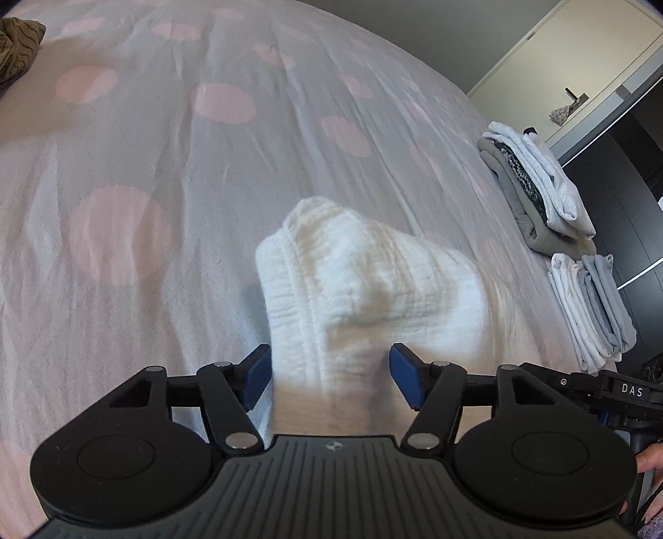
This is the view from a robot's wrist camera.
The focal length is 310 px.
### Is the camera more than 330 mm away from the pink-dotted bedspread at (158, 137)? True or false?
False

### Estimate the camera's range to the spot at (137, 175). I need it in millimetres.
174 mm

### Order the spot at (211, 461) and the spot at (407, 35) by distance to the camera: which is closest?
The spot at (211, 461)

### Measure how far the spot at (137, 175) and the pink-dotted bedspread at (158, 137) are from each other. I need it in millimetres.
45 mm

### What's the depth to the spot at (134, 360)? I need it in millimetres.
129 mm

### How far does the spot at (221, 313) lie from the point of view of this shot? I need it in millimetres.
169 mm

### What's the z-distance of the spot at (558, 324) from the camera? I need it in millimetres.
442 mm

